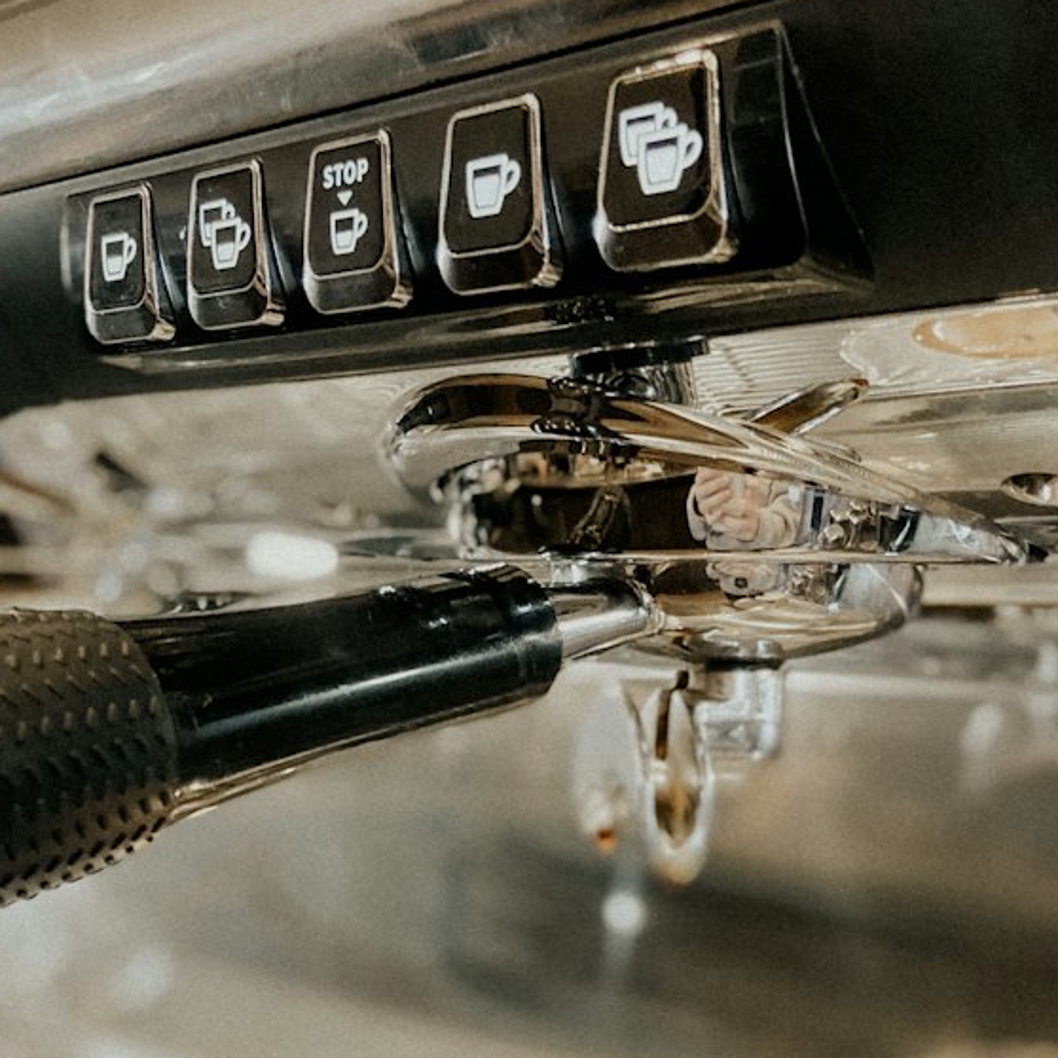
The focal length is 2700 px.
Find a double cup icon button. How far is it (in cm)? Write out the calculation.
Pixel: (664, 167)
Opposite edges: (656, 268), (674, 57)
Apparent span = sqrt((674 - 656)^2 + (268 - 57)^2) = 212 px
Physical span ≈ 3.0 cm
Depth = focal length * physical span / apparent span = 2700 * 3.0 / 212 = 38.2 cm
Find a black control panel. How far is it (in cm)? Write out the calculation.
Pixel: (471, 205)
Opposite edges: (61, 266), (820, 152)
Apparent span = sqrt((820 - 61)^2 + (266 - 152)^2) = 768 px
Physical span ≈ 11.5 cm
Depth = focal length * physical span / apparent span = 2700 * 11.5 / 768 = 40.4 cm
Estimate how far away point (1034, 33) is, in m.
0.351
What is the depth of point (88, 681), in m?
0.369
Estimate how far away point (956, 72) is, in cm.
36.0
